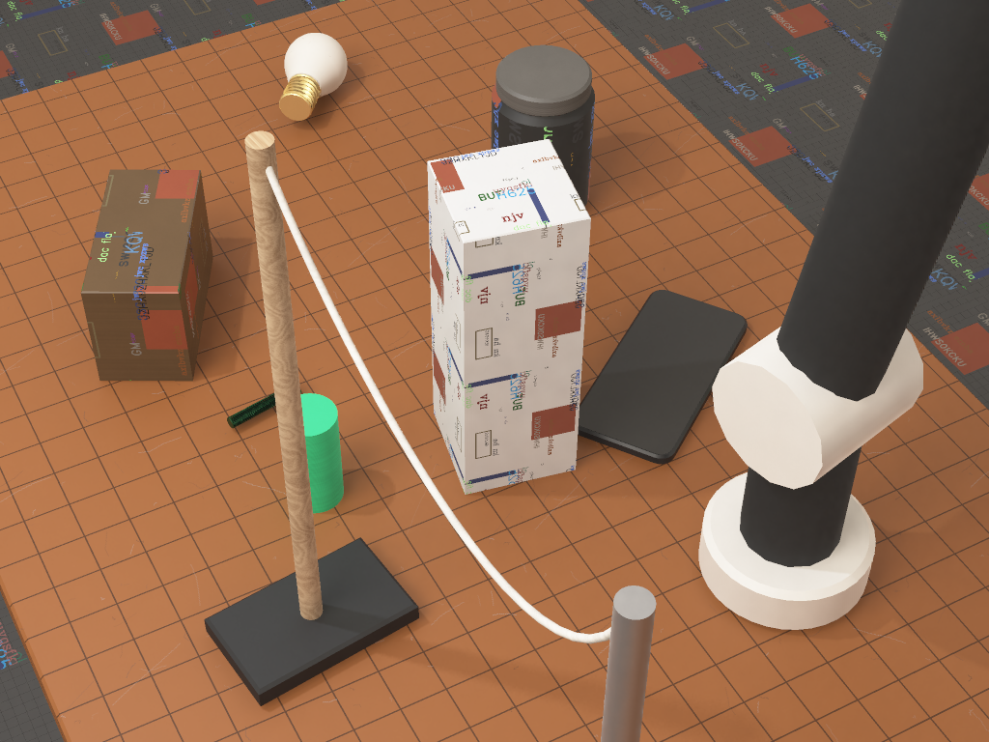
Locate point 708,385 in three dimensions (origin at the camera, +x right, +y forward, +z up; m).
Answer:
(0.138, 1.132, -0.009)

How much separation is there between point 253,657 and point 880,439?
0.418 m

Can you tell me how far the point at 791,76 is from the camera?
2.673 metres

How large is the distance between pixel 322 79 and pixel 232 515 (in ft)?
1.319

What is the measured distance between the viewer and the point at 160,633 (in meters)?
1.002

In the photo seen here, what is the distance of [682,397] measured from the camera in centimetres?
112.4

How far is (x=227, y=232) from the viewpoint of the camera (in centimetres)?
124.6

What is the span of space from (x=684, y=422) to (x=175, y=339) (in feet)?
1.071

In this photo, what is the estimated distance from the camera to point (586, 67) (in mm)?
1198

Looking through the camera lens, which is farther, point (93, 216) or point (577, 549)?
point (93, 216)

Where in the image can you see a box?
(149, 275)

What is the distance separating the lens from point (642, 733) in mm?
958

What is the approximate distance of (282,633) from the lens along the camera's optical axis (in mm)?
985

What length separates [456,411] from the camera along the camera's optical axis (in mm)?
1047

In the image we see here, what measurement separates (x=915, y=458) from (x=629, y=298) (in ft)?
0.737

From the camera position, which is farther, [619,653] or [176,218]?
[176,218]

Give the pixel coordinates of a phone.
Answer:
[660,376]

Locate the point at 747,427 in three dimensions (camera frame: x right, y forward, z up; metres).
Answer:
(0.133, 0.927, -0.030)

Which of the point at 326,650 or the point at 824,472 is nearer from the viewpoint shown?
the point at 824,472
